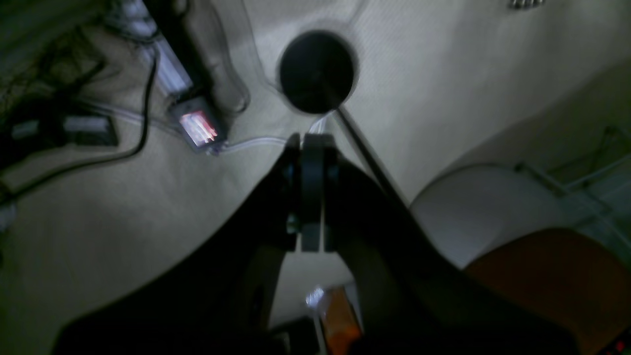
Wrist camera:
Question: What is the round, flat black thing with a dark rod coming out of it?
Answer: It looks like the base of a stand, perhaps a floor lamp, with its pole attached.

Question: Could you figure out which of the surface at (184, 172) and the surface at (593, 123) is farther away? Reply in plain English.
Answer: The surface at (593, 123) is further away.

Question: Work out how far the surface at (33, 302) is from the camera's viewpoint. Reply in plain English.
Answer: Estimated at 957 mm.

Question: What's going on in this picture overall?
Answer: A dark gripper reaches down over a pale, dimly lit floor in a rather blurry view. Cables and something with a small red glow lie on the left, near a round black base with a pole. On the right are a pale rounded shape and an orange-brown one that looks like a seat.

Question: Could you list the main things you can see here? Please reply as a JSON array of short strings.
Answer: ["black gripper", "round black base with a dark pole", "dark cables", "pale thin cables", "power strip-like object with a red glow", "orange-brown rounded object", "pale rounded object", "small orange object", "pale floor"]

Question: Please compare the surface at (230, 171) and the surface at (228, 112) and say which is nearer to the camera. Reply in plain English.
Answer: The surface at (228, 112) is the nearer one.

